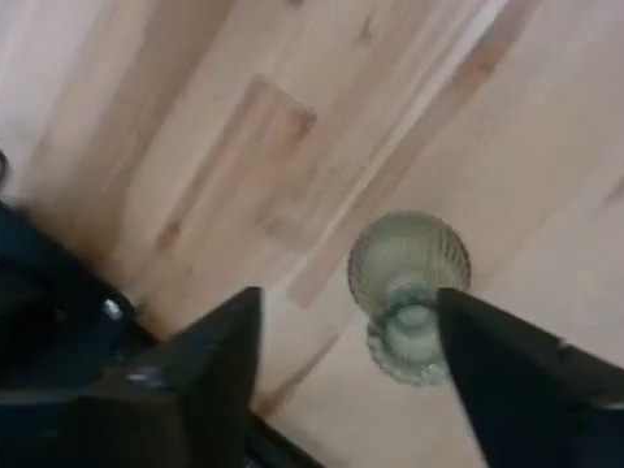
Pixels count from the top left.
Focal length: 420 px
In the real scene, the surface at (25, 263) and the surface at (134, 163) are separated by 9.3 cm, point to point.
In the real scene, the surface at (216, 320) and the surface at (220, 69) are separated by 20.0 cm, point to point.
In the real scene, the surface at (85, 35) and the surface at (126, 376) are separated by 25.2 cm, point to point.
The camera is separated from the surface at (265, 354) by 27.0 cm.
